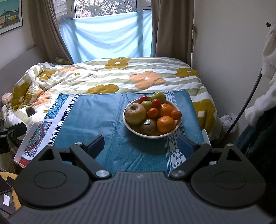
### Width of the large orange at (165, 124) greater than 10cm? Return a boolean.
false

### What is the depth value of the round cream ceramic bowl at (152, 134)?
about 38.6cm

### Is the big brownish-green apple at (135, 114) small enough across to fit a 3.3cm opening? Return a boolean.
false

### From this vantage point, how far off is the big brownish-green apple at (135, 114)?
about 39.6cm

